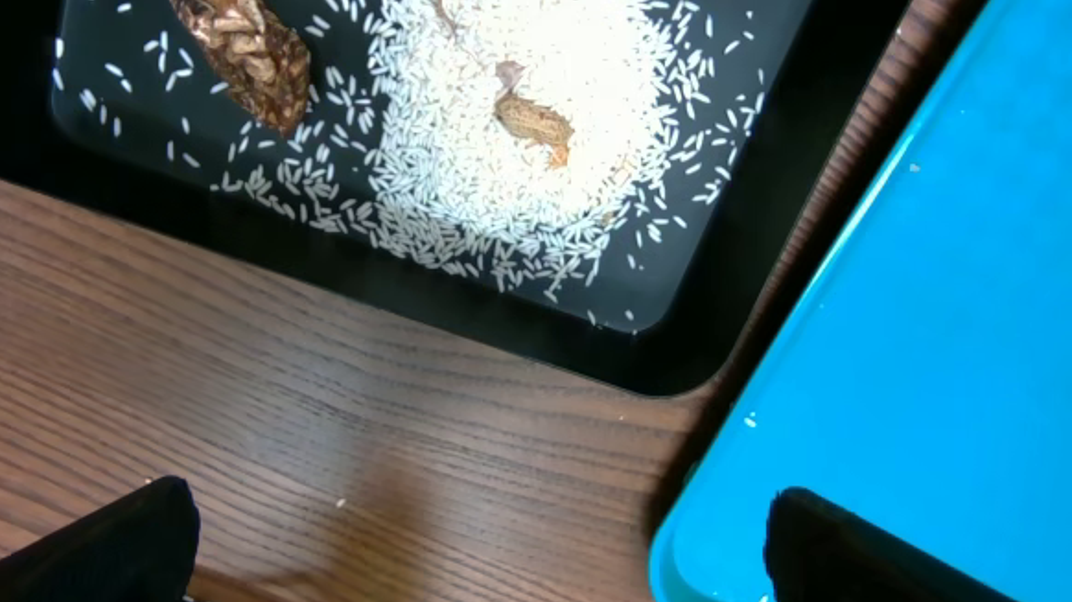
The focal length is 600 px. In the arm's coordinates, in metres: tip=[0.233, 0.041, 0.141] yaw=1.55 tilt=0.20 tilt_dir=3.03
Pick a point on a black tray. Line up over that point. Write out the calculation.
Black tray: at (13, 133)
Where the gripper would land: (476, 294)
Error right in the image ~ -0.157 m
Error up in the image ~ 0.058 m
Image right, in the arm's axes = (cos(yaw), sin(yaw)) = (cos(1.55), sin(1.55)) = (0.021, 1.000)
Image up, in the arm's axes = (-sin(yaw), cos(yaw)) = (-1.000, 0.021)
Move = error right * image right + error up * image up = -0.157 * (0.021, 1.000) + 0.058 * (-1.000, 0.021) = (-0.061, -0.156) m
New position = tip + move = (0.233, 0.041) + (-0.061, -0.156) = (0.172, -0.115) m
Distance to move = sqrt((-0.061)**2 + (-0.156)**2) = 0.168 m
Lined up before moving (within 0.02 m)? 0.168 >= 0.02, so no
